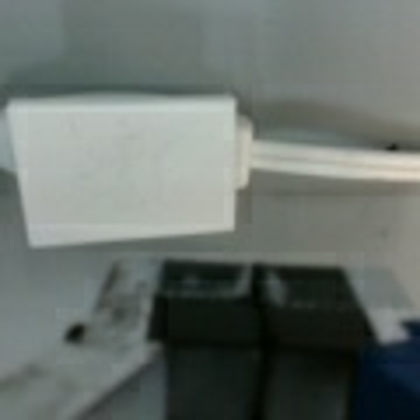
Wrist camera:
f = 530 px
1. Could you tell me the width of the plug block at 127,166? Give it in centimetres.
Approx. 3.0 cm.
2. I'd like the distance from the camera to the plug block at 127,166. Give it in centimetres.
Approx. 10.8 cm.
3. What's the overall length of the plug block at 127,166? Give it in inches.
Approx. 1.9 in.
